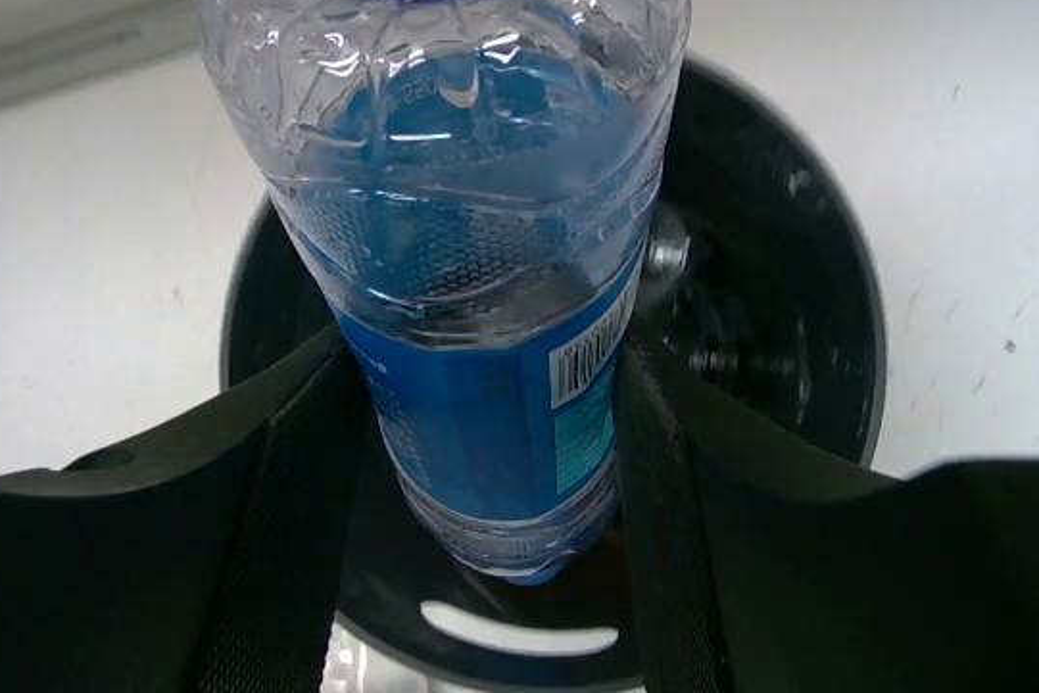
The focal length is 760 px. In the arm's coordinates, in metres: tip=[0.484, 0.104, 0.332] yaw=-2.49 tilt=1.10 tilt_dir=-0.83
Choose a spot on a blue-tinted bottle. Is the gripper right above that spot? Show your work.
Blue-tinted bottle: at (459, 139)
Spot straight below the gripper: (492, 327)
Error right in the image ≈ 0.010 m (measured parallel to the ground, though from here the point appears left of the landing spot)
Error up in the image ≈ 0.016 m
Image right, in the arm's axes = (cos(yaw), sin(yaw)) = (cos(-2.49), sin(-2.49)) = (-0.795, -0.606)
Image up, in the arm's axes = (-sin(yaw), cos(yaw)) = (0.606, -0.795)
Move = error right × image right + error up × image up = 0.010 × (-0.795, -0.606) + 0.016 × (0.606, -0.795) = (0.002, -0.019) m
New position = tip + move = (0.484, 0.104) + (0.002, -0.019) = (0.486, 0.085) m
Length of the move = √(0.002² + (-0.019)²) = 0.019 m
Lined up (within 0.02 m)? 0.019 < 0.02, so yes
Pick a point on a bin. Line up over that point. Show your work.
Bin: at (813, 290)
Spot straight below the gripper: (492, 327)
Error right in the image ≈ 0.078 m
Error up in the image ≈ 0.018 m
Image right, in the arm's axes = (cos(yaw), sin(yaw)) = (cos(-2.49), sin(-2.49)) = (-0.795, -0.606)
Image up, in the arm's axes = (-sin(yaw), cos(yaw)) = (0.606, -0.795)
Move = error right × image right + error up × image up = 0.078 × (-0.795, -0.606) + 0.018 × (0.606, -0.795) = (-0.051, -0.062) m
New position = tip + move = (0.484, 0.104) + (-0.051, -0.062) = (0.433, 0.042) m
Length of the move = √((-0.051)² + (-0.062)²) = 0.080 m
Already lined up (within 0.02 m)? 0.080 ≥ 0.02, so no
